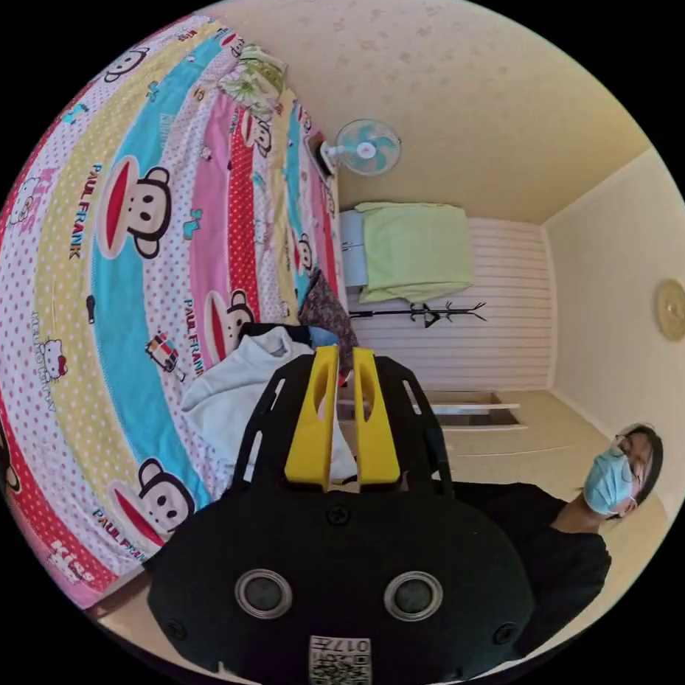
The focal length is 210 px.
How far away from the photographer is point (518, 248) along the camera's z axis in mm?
1733

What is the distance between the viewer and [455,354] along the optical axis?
2121 millimetres

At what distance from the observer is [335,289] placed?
41.22 inches

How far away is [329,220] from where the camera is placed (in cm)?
102.1

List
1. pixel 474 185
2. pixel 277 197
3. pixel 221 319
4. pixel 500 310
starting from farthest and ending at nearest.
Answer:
pixel 500 310, pixel 474 185, pixel 277 197, pixel 221 319

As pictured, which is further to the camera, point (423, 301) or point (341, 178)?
point (423, 301)

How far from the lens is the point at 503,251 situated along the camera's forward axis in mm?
1787

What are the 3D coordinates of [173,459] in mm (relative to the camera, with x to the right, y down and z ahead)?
(-310, 205, 266)

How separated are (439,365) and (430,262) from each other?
113.3 centimetres

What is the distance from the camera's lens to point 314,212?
866 millimetres

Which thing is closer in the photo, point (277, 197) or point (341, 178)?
point (277, 197)

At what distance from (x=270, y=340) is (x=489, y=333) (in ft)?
7.586

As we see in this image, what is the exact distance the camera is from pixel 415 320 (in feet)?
7.038

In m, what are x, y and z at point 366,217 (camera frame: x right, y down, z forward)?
(0.223, -1.177, 1.768)

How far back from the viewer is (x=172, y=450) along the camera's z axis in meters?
0.270

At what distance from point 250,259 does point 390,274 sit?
5.096 feet

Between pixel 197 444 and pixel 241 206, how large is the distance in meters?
0.584

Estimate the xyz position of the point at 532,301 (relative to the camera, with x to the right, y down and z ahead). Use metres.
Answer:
(2.184, -0.511, 1.772)

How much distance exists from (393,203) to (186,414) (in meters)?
2.174

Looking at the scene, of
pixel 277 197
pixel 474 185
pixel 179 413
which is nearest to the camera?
pixel 179 413

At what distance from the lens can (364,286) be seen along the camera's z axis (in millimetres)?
1975

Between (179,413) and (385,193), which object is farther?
(385,193)

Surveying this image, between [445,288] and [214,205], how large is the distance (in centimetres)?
198.1
